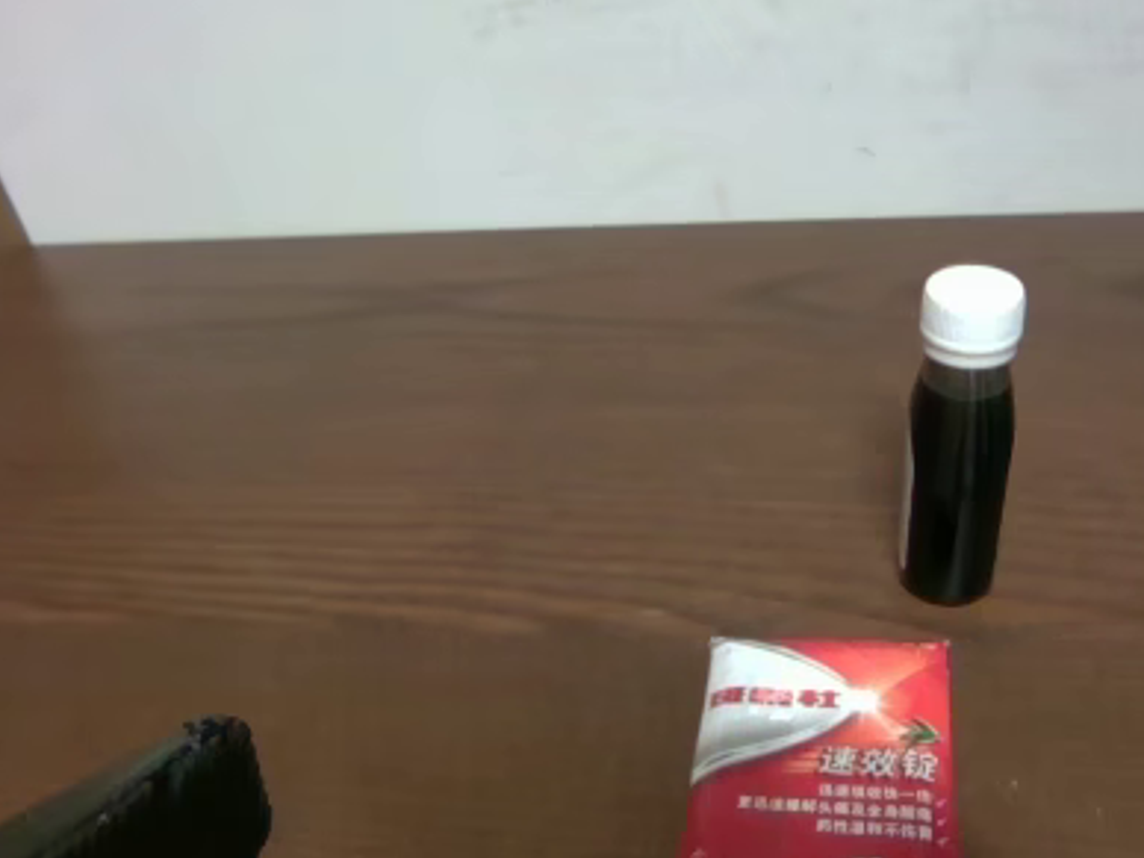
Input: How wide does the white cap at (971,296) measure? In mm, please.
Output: around 29 millimeters
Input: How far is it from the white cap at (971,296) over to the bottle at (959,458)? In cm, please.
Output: around 5.3 centimeters
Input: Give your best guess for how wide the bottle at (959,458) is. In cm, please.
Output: around 3.2 centimeters
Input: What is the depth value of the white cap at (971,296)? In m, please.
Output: around 0.274 meters
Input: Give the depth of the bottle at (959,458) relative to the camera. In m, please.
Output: around 0.298 meters
